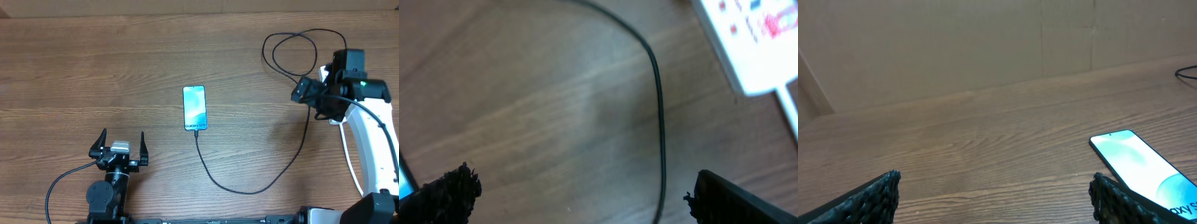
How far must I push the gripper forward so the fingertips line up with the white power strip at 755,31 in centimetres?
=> 12.1 centimetres
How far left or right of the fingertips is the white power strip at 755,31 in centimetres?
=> right: 13.9 centimetres
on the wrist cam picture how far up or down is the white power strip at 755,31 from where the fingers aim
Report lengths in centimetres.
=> up: 4.5 centimetres
